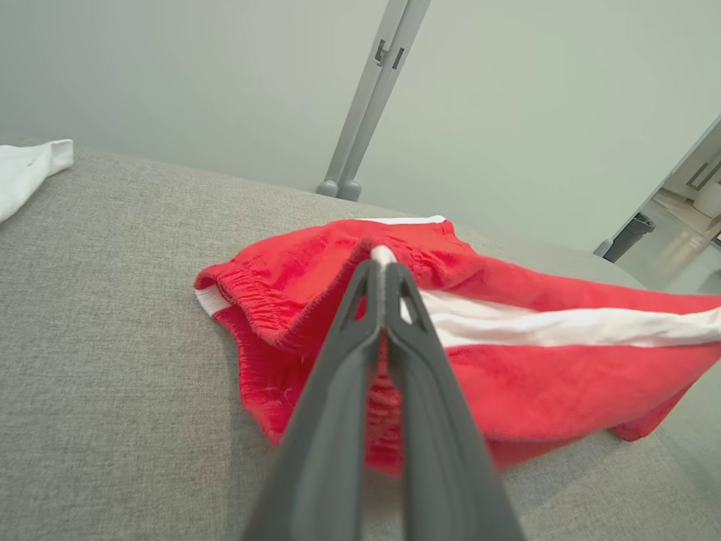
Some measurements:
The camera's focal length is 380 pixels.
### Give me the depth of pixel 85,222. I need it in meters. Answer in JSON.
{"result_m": 0.236}

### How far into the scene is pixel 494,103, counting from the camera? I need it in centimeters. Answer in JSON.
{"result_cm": 70.5}

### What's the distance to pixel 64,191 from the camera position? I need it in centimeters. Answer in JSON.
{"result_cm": 25.3}

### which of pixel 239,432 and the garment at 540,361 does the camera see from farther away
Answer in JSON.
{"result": "pixel 239,432"}

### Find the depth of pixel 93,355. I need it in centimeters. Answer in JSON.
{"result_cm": 17.7}

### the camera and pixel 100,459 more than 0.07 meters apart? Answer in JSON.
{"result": true}

